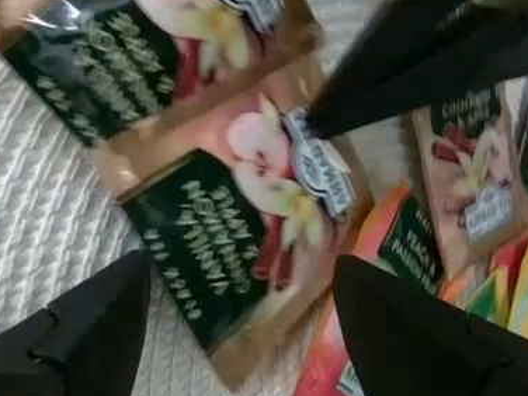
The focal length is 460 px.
Does the robot need to move its hand up or down, as its camera sees things, to point at the brown vanilla-cinnamon packet at (139, 27)?
A: up
B: down
=> A
Left or right of the gripper: the brown vanilla-cinnamon packet at (139, 27)?
A: left
B: right
=> A
